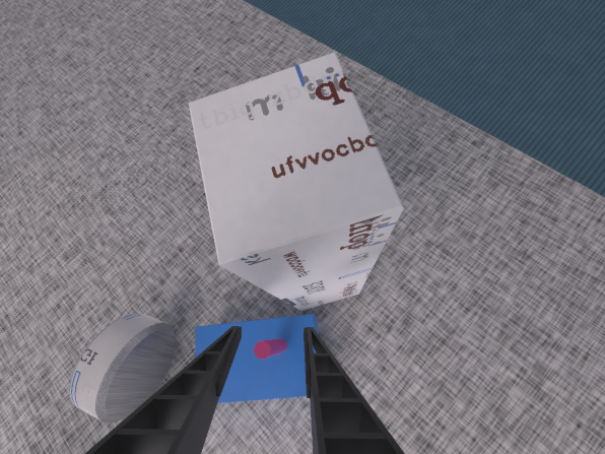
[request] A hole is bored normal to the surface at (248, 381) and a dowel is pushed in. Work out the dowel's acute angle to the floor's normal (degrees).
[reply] 0
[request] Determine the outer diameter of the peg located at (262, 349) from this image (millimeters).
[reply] 11
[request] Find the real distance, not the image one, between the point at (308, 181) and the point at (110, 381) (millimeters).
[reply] 223
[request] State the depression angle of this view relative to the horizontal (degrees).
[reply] 69
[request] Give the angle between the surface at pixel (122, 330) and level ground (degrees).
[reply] 46
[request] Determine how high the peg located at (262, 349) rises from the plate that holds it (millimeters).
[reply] 60
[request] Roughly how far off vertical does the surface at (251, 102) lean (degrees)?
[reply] 90
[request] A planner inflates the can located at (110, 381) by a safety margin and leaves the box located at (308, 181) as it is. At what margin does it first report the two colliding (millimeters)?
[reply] 120
